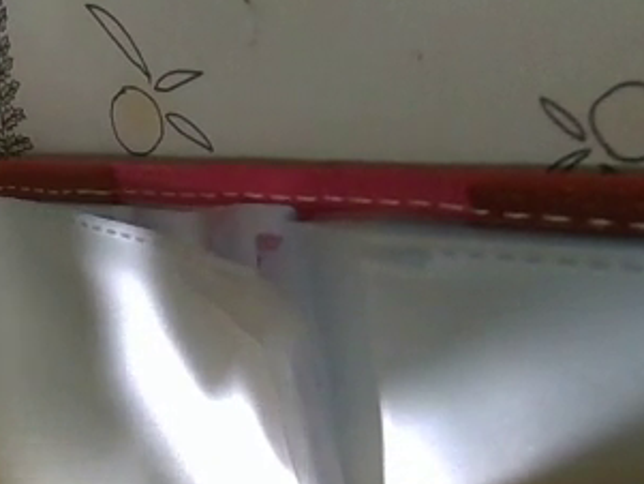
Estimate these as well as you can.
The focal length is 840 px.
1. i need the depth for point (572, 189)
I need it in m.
0.066 m
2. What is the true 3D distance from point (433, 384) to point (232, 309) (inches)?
0.9 in
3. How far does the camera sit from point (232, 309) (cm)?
8.7 cm
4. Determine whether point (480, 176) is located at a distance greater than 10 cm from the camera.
No
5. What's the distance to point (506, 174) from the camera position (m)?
0.069 m
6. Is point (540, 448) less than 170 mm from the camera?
Yes
